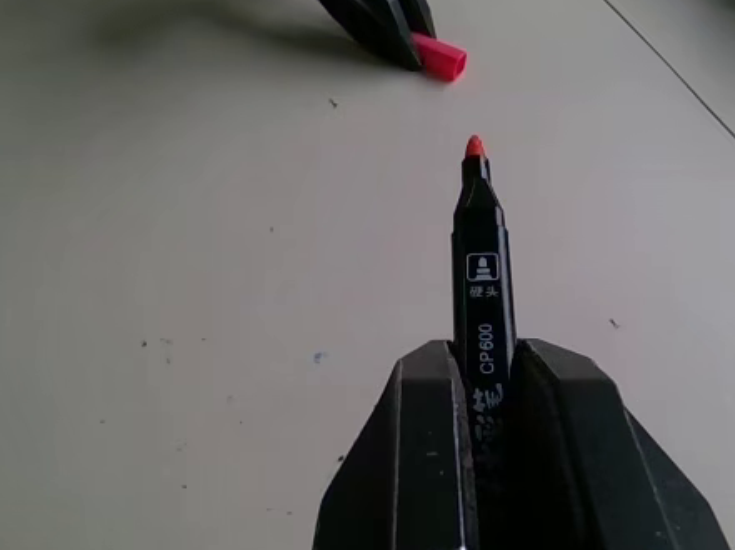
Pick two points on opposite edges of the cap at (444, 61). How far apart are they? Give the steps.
Physical size ≈ 2.2 cm
Edge pixels: (418, 51), (464, 70)
Apparent size = √((464 - 418)² + (70 - 51)²) = 50 px
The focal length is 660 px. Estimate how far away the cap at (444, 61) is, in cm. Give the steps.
Depth = focal length · physical size / apparent size = 660 · 2.2 / 50 = 29.0 cm
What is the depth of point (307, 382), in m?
0.202
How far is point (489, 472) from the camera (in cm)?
8.0
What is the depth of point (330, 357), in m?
0.208
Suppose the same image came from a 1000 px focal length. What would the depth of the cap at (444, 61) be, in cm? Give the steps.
Depth = focal length · physical size / apparent size = 1000 · 2.2 / 50 = 44.0 cm
